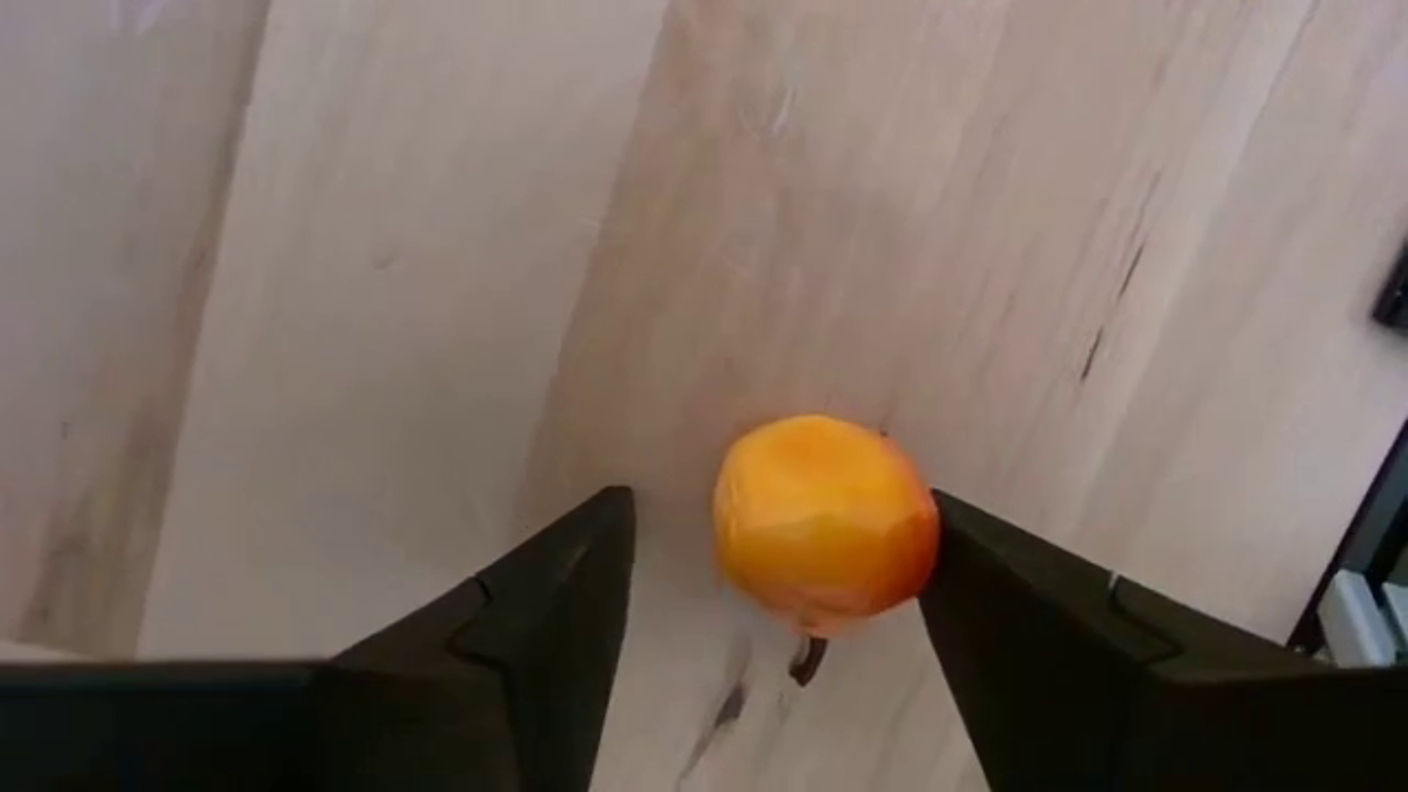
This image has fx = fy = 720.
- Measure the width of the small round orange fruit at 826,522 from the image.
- Approx. 2.9 centimeters.
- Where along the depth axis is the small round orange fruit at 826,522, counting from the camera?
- Approx. 8.9 centimeters.
